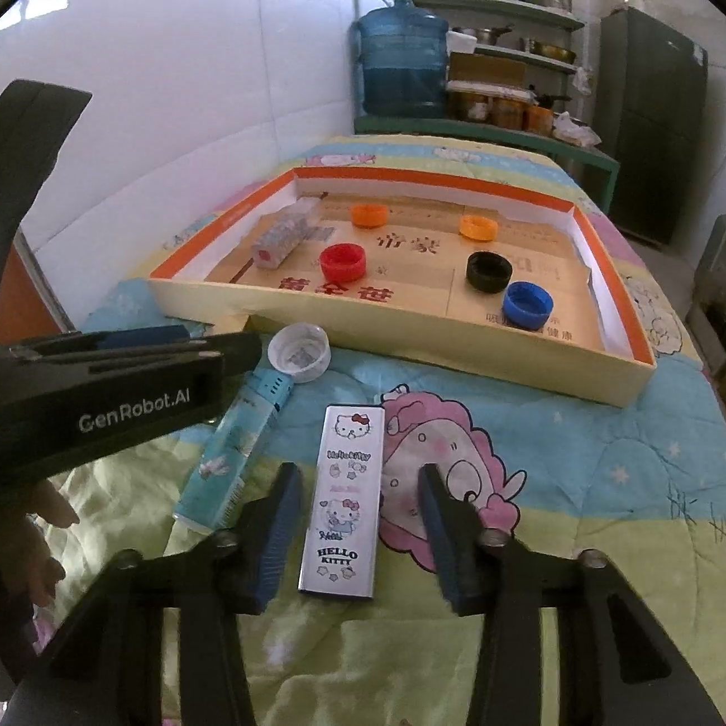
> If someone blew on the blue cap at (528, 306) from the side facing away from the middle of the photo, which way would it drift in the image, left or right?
left
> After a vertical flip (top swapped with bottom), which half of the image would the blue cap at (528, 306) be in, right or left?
right
